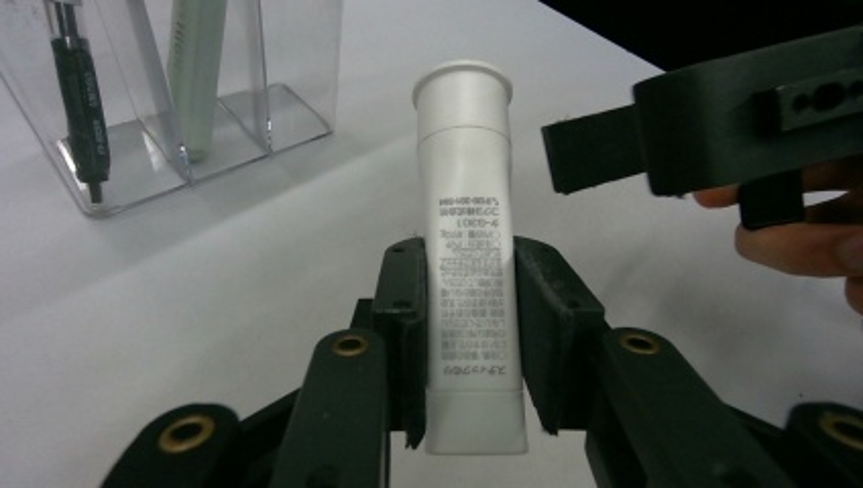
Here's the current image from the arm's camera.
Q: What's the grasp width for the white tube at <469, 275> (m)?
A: About 0.017 metres
